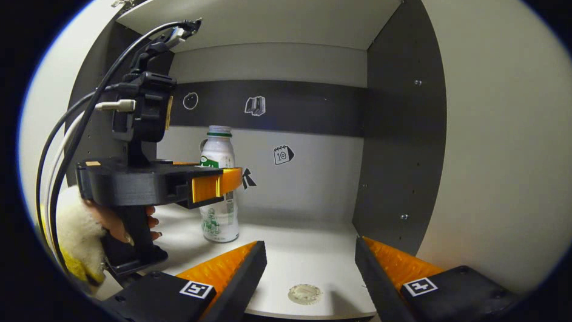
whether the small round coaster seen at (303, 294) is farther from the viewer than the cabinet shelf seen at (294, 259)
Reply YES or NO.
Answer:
NO.
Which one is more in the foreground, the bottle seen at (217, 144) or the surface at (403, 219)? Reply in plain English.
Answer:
Of the bottle seen at (217, 144) and the surface at (403, 219), the camera is closer to the surface at (403, 219).
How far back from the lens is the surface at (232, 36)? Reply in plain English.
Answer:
The surface at (232, 36) sits 0.322 meters from the camera.
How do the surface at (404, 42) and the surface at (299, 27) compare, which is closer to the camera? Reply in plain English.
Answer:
The nearer to the camera, of the surface at (404, 42) and the surface at (299, 27), is the surface at (404, 42).
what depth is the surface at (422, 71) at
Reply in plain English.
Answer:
From the lens, the surface at (422, 71) is about 0.136 meters away.
